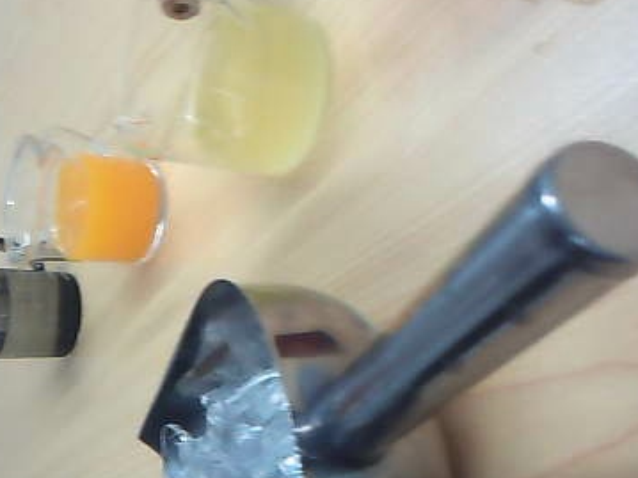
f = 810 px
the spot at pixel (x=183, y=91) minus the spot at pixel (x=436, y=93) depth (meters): 0.039
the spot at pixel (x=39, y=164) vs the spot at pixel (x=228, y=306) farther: spot at pixel (x=39, y=164)
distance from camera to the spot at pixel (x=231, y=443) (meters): 0.238
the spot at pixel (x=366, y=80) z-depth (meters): 0.266
